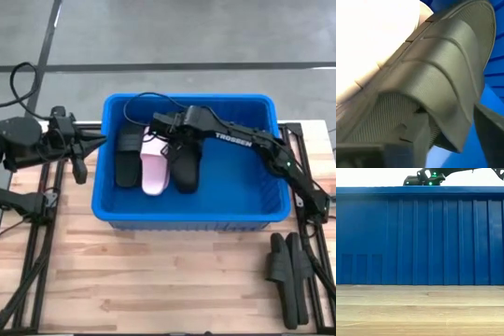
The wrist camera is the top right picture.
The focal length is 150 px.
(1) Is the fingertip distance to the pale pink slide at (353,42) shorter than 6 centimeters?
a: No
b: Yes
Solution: a: No
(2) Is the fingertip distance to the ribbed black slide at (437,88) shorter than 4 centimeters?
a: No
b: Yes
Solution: b: Yes
